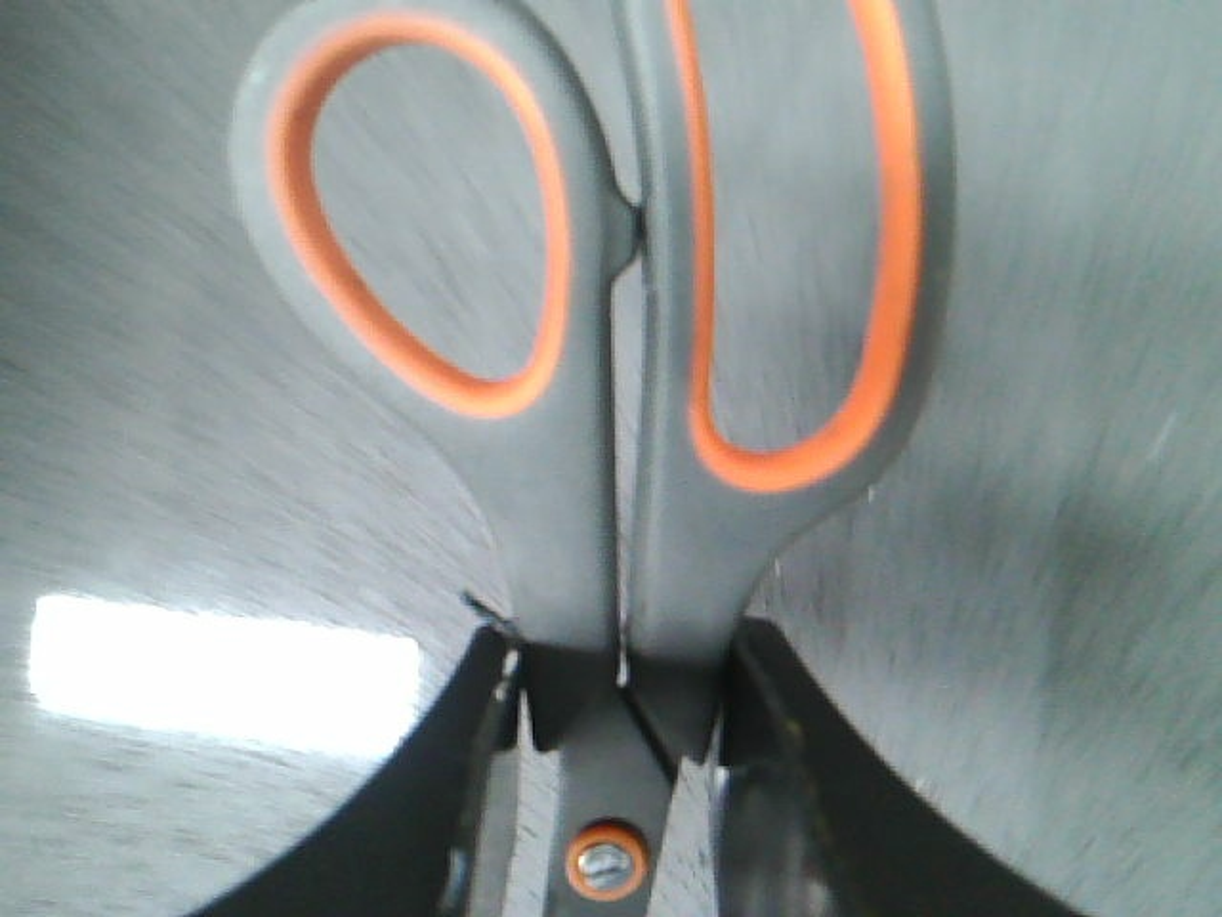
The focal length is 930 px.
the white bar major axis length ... 0.106 metres.
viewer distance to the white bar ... 0.262 metres.
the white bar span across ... 0.033 metres.
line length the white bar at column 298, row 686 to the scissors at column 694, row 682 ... 0.192 metres.
